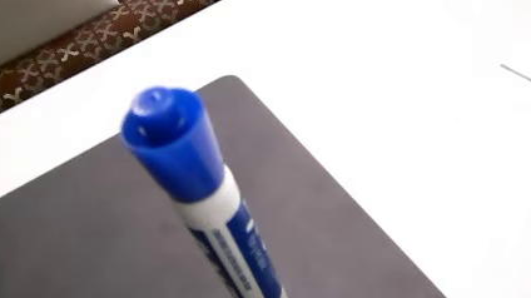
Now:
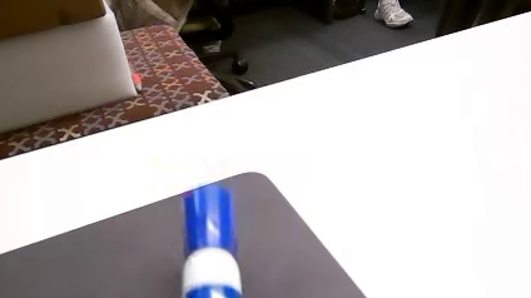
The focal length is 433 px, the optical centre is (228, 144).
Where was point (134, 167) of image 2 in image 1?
[139, 85]
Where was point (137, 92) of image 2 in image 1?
[118, 0]
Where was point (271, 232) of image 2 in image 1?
[241, 118]
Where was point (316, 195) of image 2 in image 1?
[271, 87]
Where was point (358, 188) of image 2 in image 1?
[300, 76]
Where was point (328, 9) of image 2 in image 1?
out of view
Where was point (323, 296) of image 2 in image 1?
[275, 152]
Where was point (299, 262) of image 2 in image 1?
[260, 134]
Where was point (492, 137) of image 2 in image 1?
[399, 18]
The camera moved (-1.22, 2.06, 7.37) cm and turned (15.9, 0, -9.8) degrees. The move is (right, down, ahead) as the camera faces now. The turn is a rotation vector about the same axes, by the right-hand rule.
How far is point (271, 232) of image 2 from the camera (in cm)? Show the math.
Match in image 1: (241, 118)
Lens distortion: small
With the camera's turn undone = (241, 118) rotated by (-15.9, 0, 9.8) degrees = (235, 242)
Disparity in x = 235 - 271 = -36 px
Pixels from centre = 235 - 228 = 7 px
Depth = (focal length · move right - pixels from centre · move ahead) / disparity = (433 · (-1.22) - 7 · 7.37) / (-36) = (-528.26 - 51.59) / (-36) = -579.85 / (-36) = 16.1 cm
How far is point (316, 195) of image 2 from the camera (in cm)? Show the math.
Match in image 1: (271, 87)
Lens distortion: small
With the camera's turn undone = (271, 87) rotated by (-15.9, 0, 9.8) degrees = (270, 216)
Disparity in x = 270 - 316 = -46 px
Pixels from centre = 270 - 228 = 42 px
Depth = (focal length · move right - pixels from centre · move ahead) / disparity = (433 · (-1.22) - 42 · 7.37) / (-46) = (-528.26 - 309.54) / (-46) = -837.8 / (-46) = 18.2 cm
